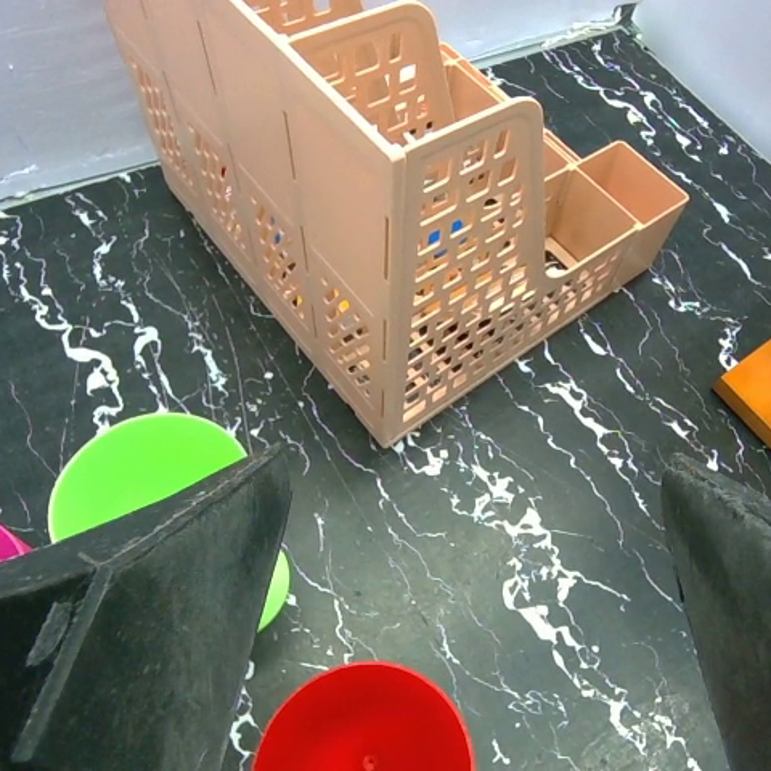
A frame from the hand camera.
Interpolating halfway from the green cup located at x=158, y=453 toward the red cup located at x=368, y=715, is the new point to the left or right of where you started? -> right
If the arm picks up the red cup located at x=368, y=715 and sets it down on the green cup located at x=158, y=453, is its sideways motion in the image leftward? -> yes
